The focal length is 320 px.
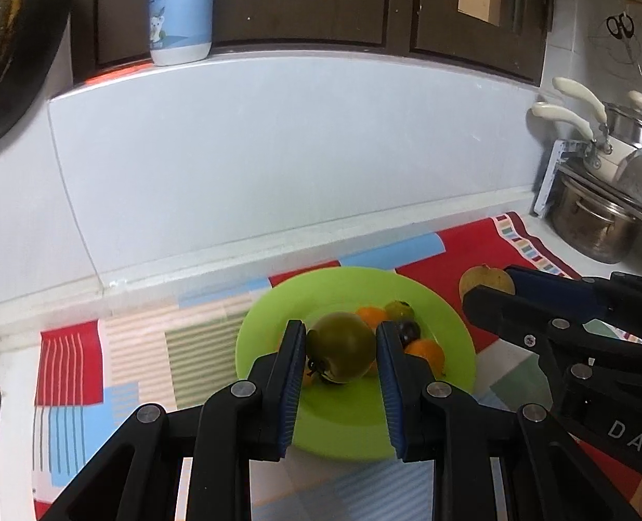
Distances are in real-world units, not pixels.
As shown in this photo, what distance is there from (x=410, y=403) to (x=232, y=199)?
0.275 meters

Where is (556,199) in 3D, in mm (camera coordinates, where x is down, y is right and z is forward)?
(-114, 447, 479)

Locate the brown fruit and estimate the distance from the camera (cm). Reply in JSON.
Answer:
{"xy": [484, 280], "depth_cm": 13.1}

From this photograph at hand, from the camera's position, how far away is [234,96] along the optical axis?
0.811 feet

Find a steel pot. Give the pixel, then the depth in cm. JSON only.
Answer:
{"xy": [588, 223], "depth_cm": 40.4}

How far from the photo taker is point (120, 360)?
268 millimetres

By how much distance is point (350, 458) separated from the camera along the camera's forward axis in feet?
0.642

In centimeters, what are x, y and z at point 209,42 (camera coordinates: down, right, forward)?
(-19.6, -10.5, 22.8)

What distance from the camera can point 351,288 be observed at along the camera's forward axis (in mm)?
349

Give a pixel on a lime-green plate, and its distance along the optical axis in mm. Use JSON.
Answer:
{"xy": [344, 437], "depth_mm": 214}

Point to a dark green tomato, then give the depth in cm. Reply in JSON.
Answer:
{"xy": [341, 347], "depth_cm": 11.3}

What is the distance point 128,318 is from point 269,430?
0.966 feet

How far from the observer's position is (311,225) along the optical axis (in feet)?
1.203

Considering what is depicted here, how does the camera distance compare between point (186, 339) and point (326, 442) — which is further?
point (186, 339)

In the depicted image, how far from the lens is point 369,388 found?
0.846 feet

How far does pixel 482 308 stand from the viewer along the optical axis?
0.389ft

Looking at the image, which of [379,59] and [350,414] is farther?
[379,59]

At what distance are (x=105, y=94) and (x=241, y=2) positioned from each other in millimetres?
169

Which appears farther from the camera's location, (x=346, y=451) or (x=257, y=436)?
(x=346, y=451)

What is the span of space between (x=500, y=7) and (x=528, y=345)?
0.572 metres

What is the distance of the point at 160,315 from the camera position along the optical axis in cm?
30.5
